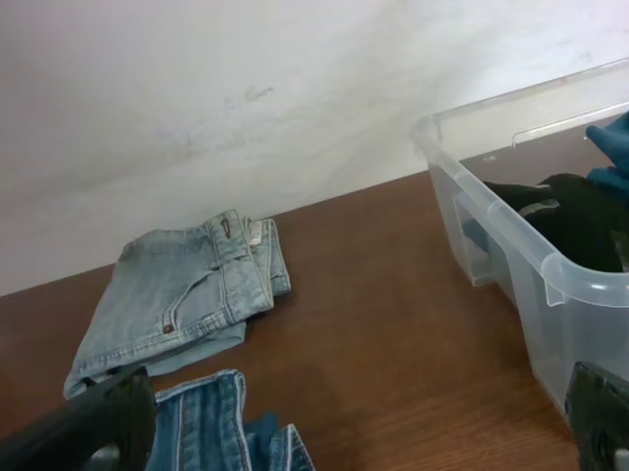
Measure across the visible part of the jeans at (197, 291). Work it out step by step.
True size: about 19.6 cm
Edges: (92, 319), (285, 269)
Size in pixels = sqrt((285 - 92)^2 + (319 - 269)^2) = 199 px
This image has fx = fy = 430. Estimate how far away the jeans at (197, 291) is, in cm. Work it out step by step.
Distance from the camera = focal length * true size / size in pixels = 430 * 19.6 / 199 = 42.4 cm
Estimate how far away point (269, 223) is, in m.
0.542
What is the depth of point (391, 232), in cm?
50.6
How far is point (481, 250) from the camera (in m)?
0.368
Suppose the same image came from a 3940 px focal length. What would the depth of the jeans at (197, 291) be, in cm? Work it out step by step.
Distance from the camera = focal length * true size / size in pixels = 3940 * 19.6 / 199 = 388.1 cm
